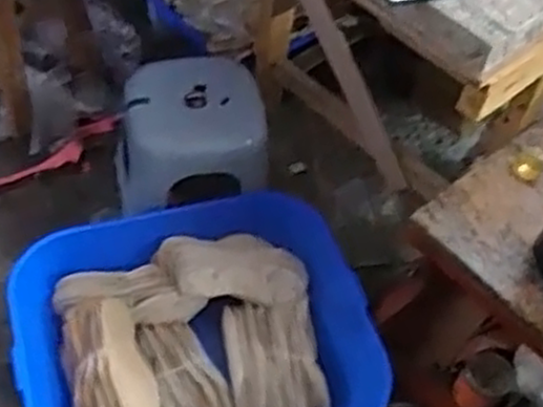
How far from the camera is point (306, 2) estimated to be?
158.8cm

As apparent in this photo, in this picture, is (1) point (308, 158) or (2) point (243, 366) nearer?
(2) point (243, 366)

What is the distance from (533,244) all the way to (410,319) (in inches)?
11.68

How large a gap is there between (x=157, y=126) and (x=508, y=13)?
715 mm

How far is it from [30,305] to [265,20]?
75.5 cm

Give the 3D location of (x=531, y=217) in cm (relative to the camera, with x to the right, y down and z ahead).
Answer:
(40.3, 2.2, 125.1)

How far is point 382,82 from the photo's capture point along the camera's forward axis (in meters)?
2.13

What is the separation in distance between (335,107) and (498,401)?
71.2cm

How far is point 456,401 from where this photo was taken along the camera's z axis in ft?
4.70

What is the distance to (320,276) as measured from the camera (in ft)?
5.14

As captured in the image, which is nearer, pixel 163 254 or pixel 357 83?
pixel 163 254

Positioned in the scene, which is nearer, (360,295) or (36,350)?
(36,350)

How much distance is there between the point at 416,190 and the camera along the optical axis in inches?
67.62

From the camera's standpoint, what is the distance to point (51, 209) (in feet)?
5.58

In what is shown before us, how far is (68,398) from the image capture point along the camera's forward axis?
1348mm

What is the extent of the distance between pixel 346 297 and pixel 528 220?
1.355ft

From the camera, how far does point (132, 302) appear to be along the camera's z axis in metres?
1.47

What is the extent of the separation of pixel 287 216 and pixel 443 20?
0.61 m

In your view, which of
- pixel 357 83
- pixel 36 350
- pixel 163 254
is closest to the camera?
pixel 36 350

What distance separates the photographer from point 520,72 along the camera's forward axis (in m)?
1.13

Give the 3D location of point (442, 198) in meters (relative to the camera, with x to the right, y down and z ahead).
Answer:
(0.268, -0.008, 1.263)

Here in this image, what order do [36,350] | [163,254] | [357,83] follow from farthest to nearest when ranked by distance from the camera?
[357,83] → [163,254] → [36,350]

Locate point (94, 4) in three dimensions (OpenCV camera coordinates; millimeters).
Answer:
(-422, -473, 1889)
